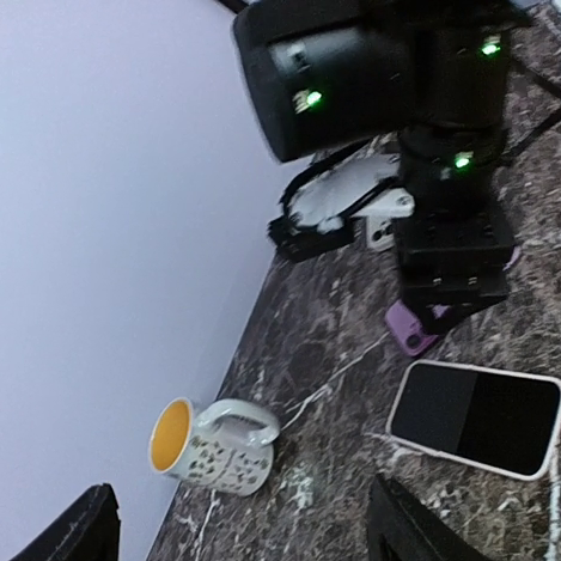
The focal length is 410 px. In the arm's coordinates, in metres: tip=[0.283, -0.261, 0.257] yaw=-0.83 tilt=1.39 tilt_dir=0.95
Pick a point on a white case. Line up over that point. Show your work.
White case: pixel (540, 473)
Where the gripper would land: (520, 544)
Offset right in the image ≈ 0.031 m
Offset up in the image ≈ 0.040 m
Image right, in the arm's axes = (cos(yaw), sin(yaw)) = (cos(-0.83), sin(-0.83)) = (0.675, -0.738)
Image up, in the arm's axes = (-sin(yaw), cos(yaw)) = (0.738, 0.675)
Move = offset right × image right + offset up × image up = 0.031 × (0.675, -0.738) + 0.040 × (0.738, 0.675) = (0.050, 0.004) m
Goal = tip + move = (0.283, -0.261) + (0.050, 0.004) = (0.333, -0.257) m
Distance to move = √(0.050² + 0.004²) = 0.050 m
Lined up already (within 0.02 m)? 0.050 ≥ 0.02, so no
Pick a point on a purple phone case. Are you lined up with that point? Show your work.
Purple phone case: pixel (404, 325)
Where the gripper would land: (520, 544)
Offset right in the image ≈ -0.027 m
Offset up in the image ≈ 0.230 m
Image right, in the arm's axes = (cos(yaw), sin(yaw)) = (cos(-0.83), sin(-0.83)) = (0.675, -0.738)
Image up, in the arm's axes = (-sin(yaw), cos(yaw)) = (0.738, 0.675)
Move = offset right × image right + offset up × image up = -0.027 × (0.675, -0.738) + 0.230 × (0.738, 0.675) = (0.152, 0.175) m
Goal = tip + move = (0.283, -0.261) + (0.152, 0.175) = (0.435, -0.086) m
Distance to move = √(0.152² + 0.175²) = 0.232 m
Lined up (within 0.02 m)? 0.232 ≥ 0.02, so no
